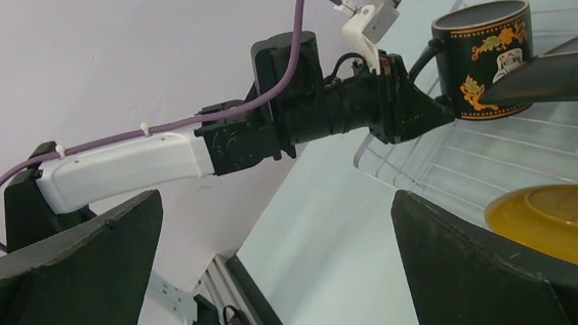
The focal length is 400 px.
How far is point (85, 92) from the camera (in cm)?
75.3
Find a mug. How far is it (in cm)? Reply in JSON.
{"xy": [484, 41], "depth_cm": 40.5}
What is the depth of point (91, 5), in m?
0.73
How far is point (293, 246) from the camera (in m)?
0.73
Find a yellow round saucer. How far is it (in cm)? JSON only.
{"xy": [556, 220], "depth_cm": 31.2}
